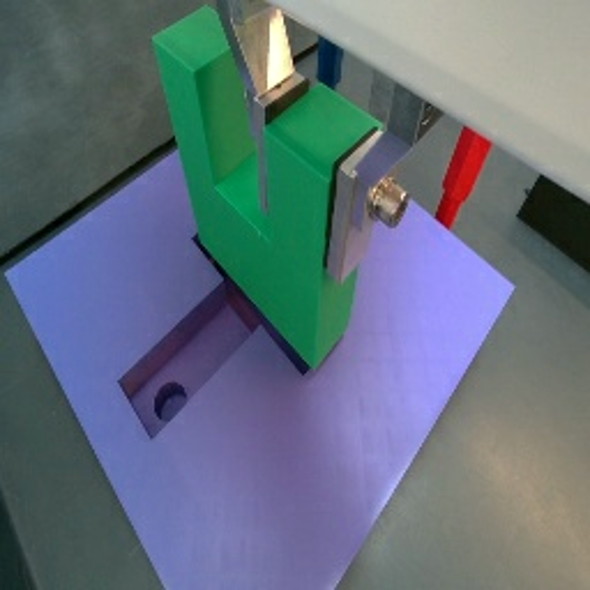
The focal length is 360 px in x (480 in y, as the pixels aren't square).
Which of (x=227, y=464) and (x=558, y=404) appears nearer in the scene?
(x=227, y=464)

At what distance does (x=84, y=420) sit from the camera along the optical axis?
186 mm

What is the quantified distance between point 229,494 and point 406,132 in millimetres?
142

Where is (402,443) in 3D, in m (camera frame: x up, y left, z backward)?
(-0.056, -0.059, -0.185)

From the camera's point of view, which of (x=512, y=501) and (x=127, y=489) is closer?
(x=127, y=489)

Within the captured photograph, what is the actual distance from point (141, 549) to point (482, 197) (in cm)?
35.2

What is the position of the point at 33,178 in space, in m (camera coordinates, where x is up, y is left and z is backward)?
(0.075, 0.213, -0.299)

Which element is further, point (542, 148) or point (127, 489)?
point (127, 489)

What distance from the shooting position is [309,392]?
0.643 feet

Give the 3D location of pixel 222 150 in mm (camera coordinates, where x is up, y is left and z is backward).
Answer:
(52, 31, -171)

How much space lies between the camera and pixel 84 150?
0.32m

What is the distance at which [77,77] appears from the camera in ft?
1.01

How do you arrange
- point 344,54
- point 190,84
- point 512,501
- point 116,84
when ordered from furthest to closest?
1. point 344,54
2. point 116,84
3. point 512,501
4. point 190,84

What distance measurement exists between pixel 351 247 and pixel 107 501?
193mm

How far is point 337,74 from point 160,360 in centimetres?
24.5

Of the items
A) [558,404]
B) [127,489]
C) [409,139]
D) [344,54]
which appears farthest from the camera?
[344,54]

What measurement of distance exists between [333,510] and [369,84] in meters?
0.37

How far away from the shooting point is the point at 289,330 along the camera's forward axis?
0.19 metres

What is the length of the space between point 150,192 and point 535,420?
0.969ft

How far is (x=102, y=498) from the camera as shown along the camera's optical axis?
22.0cm

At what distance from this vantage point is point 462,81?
0.07m

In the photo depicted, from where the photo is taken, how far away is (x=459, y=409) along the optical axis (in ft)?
0.82

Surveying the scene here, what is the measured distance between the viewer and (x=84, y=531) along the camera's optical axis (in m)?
0.21
